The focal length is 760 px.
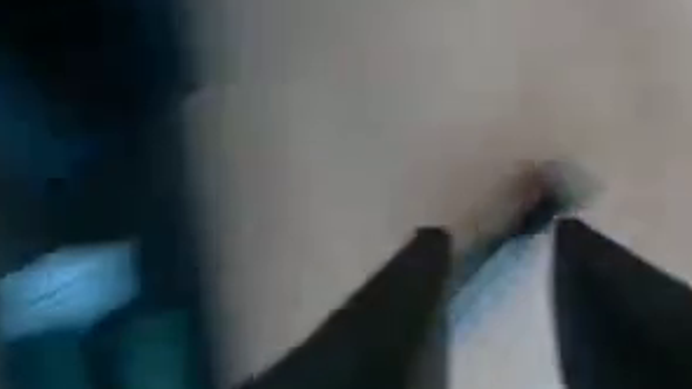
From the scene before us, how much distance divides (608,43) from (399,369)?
0.311 feet

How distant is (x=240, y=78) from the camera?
13.8 centimetres

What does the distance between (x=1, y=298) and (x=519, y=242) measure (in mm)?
87

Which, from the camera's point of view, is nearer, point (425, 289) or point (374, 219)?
point (425, 289)

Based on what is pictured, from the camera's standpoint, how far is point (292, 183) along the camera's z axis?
14.0 centimetres

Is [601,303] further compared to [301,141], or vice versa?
[301,141]

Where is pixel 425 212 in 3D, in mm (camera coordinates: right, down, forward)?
(15, 3, 141)

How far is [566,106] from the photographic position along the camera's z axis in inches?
5.47

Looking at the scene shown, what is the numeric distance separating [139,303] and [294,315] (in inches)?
1.21

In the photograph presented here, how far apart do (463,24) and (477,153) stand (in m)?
0.024

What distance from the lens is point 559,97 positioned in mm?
139

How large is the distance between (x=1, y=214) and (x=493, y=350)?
3.42 inches

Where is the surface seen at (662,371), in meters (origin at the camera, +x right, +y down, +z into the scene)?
(0.029, 0.016, 0.068)

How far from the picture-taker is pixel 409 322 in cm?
7.4

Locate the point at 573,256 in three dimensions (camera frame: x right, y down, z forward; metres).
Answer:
(0.029, 0.008, 0.094)

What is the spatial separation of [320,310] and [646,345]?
8.0 cm

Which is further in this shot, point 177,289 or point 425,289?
point 177,289

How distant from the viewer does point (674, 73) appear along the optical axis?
0.138 meters

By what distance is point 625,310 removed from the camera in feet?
0.251

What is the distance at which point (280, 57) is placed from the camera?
0.137m

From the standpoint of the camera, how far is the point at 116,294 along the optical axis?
0.401 feet
